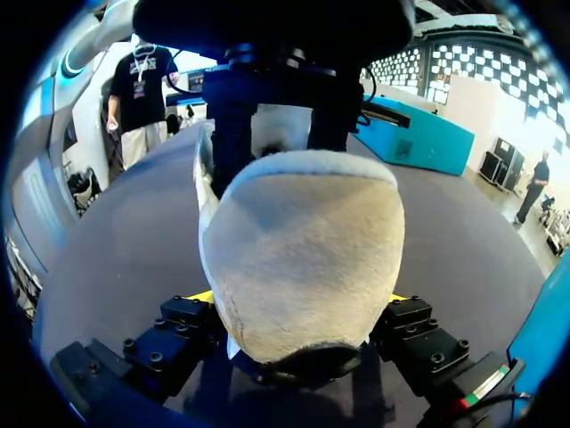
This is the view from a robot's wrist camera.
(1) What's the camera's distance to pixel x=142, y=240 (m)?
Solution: Pixel x=142, y=240 sits about 0.165m away.
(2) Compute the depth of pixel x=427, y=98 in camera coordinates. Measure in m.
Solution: Its depth is about 4.384m.
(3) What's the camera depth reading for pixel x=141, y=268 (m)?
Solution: Maybe 0.136m.
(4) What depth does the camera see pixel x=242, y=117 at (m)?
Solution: The depth is 0.082m.
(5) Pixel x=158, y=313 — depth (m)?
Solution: Close to 0.107m.
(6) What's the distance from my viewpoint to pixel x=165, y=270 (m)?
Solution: I'd say 0.141m.
